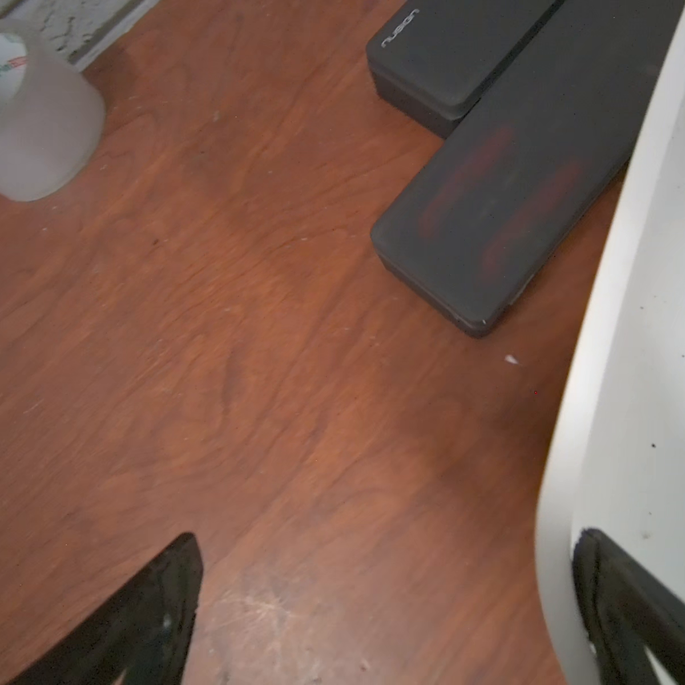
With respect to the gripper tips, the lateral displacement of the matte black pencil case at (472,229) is three centimetres right.
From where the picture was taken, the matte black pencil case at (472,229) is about seventeen centimetres away.
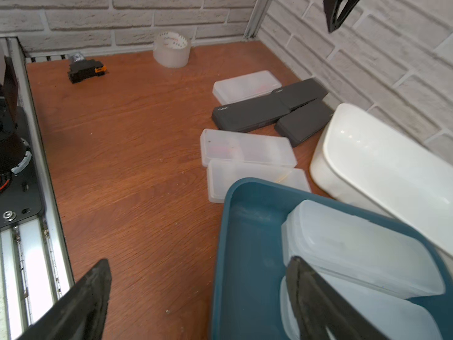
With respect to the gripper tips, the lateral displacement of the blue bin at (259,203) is nine centimetres right.
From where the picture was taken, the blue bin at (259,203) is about thirty-four centimetres away.
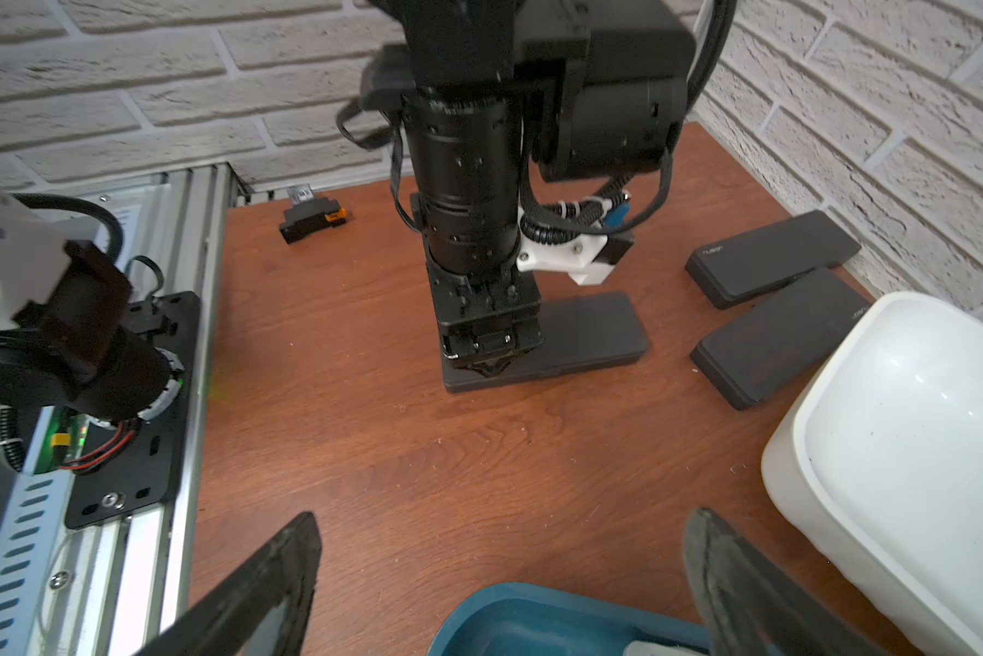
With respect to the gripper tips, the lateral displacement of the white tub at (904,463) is thirty-four centimetres right.
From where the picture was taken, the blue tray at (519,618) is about twenty-five centimetres away.
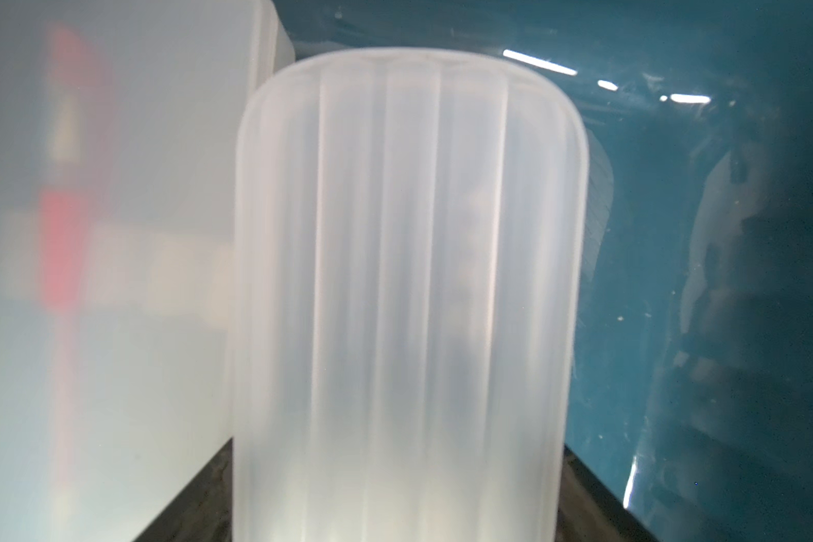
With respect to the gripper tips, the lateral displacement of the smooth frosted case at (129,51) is seven centimetres left.
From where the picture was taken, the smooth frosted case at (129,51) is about nine centimetres away.
